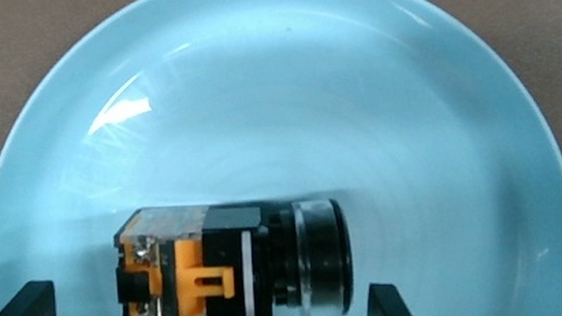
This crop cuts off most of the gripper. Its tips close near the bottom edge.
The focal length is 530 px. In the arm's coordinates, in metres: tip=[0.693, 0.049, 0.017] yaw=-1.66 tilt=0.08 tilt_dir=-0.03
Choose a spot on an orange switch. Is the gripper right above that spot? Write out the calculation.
Orange switch: pixel (224, 274)
Spot straight below the gripper: (211, 313)
Error right in the picture: about 0.005 m
Error up in the picture: about 0.018 m
Picture right, in the arm's axes = (cos(yaw), sin(yaw)) = (cos(-1.66), sin(-1.66)) = (-0.089, -0.996)
Picture up, in the arm's axes = (-sin(yaw), cos(yaw)) = (0.996, -0.089)
Move = error right * picture right + error up * picture up = 0.005 * (-0.089, -0.996) + 0.018 * (0.996, -0.089) = (0.017, -0.007) m
New position = tip + move = (0.693, 0.049) + (0.017, -0.007) = (0.710, 0.042) m
Length of the move = sqrt(0.017^2 + (-0.007)^2) = 0.018 m
Lined up (within 0.02 m)? 0.018 < 0.02, so yes
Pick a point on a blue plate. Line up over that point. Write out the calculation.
Blue plate: pixel (460, 107)
Spot straight below the gripper: (211, 313)
Error right in the picture: about 0.081 m
Error up in the picture: about 0.063 m
Picture right, in the arm's axes = (cos(yaw), sin(yaw)) = (cos(-1.66), sin(-1.66)) = (-0.089, -0.996)
Picture up, in the arm's axes = (-sin(yaw), cos(yaw)) = (0.996, -0.089)
Move = error right * picture right + error up * picture up = 0.081 * (-0.089, -0.996) + 0.063 * (0.996, -0.089) = (0.056, -0.086) m
New position = tip + move = (0.693, 0.049) + (0.056, -0.086) = (0.749, -0.037) m
Length of the move = sqrt(0.056^2 + (-0.086)^2) = 0.103 m
Lined up already (within 0.02 m)? 0.103 >= 0.02, so no
